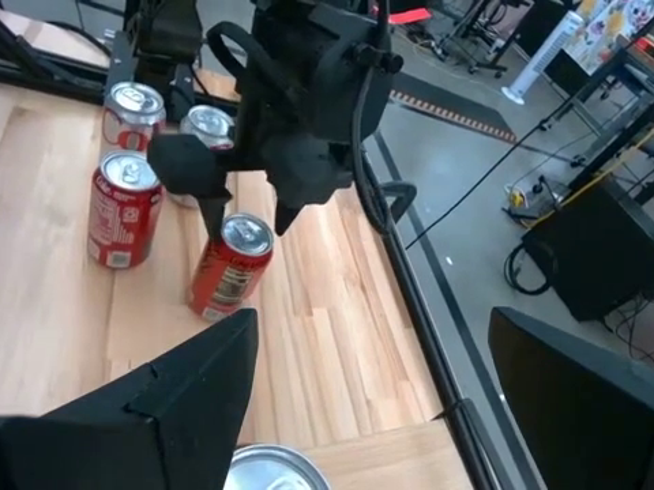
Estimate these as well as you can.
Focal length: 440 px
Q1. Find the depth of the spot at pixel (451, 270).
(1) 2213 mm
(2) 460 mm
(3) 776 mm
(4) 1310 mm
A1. (1) 2213 mm

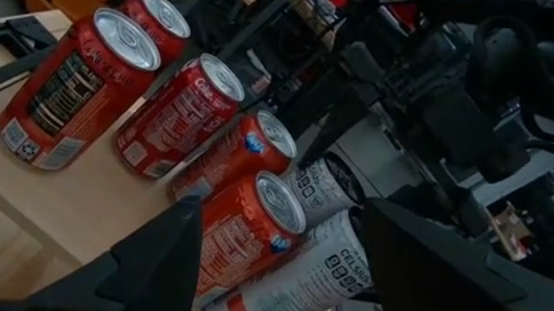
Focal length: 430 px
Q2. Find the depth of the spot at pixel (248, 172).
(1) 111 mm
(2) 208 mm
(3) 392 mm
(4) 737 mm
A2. (3) 392 mm

